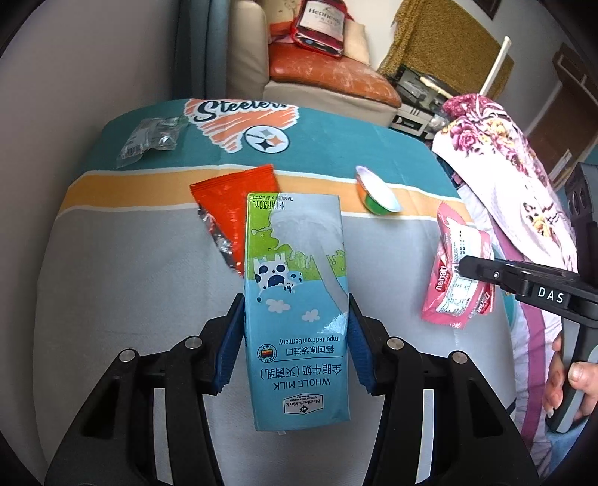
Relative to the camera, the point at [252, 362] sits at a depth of 0.091 metres.
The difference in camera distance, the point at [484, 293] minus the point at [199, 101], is -0.133 metres.
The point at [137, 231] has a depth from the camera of 0.175 metres.
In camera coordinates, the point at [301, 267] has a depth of 0.107 metres.
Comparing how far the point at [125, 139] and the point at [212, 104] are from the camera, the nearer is the point at [125, 139].
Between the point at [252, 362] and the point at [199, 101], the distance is 0.354 metres.
